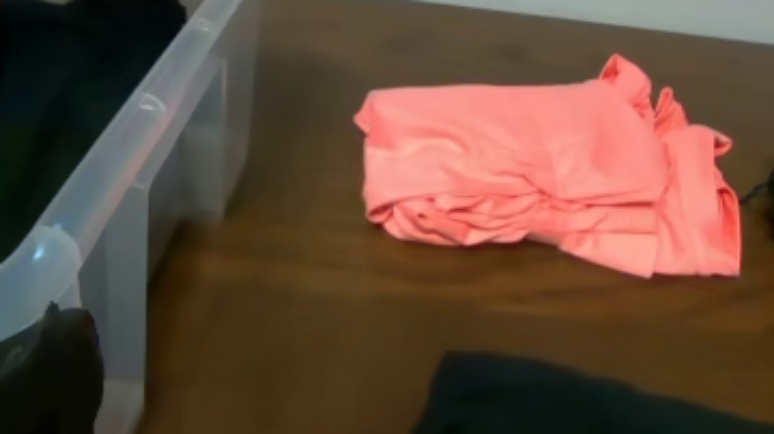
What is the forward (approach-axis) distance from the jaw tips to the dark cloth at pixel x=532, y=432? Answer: 10.6 centimetres
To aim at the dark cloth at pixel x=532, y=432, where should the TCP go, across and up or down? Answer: 3.1 centimetres to the right; 13.4 centimetres down
